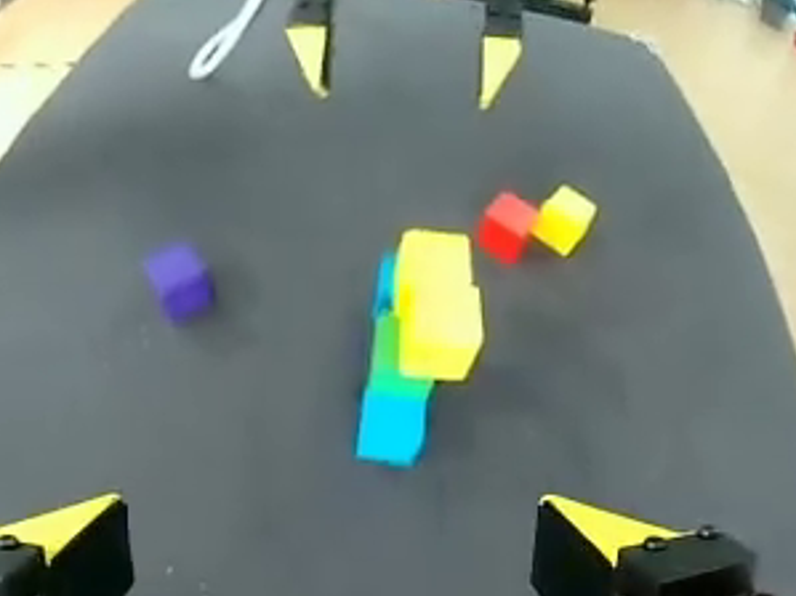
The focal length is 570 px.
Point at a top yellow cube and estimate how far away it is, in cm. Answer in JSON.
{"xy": [432, 259], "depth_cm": 25.0}
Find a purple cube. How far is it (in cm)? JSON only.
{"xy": [179, 275], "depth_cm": 31.2}
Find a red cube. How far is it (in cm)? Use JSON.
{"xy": [509, 219], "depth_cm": 35.8}
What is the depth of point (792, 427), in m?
0.304
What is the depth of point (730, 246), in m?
0.404
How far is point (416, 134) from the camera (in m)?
0.449
